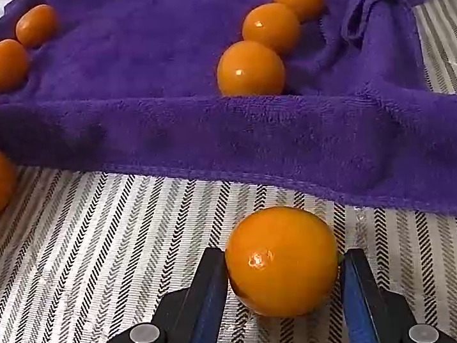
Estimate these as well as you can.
The small orange fruit @ (281, 260) less wide than 5 centimetres? Reply YES or NO. YES
